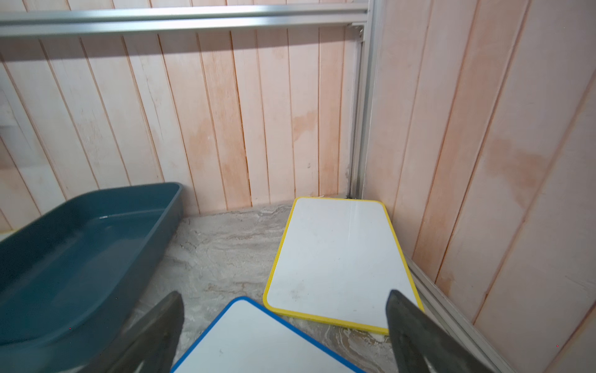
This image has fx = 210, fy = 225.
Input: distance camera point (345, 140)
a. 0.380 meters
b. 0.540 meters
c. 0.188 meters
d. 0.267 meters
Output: b
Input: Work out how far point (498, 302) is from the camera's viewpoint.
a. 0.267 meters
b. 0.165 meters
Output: a
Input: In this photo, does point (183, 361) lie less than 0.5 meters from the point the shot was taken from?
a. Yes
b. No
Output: a
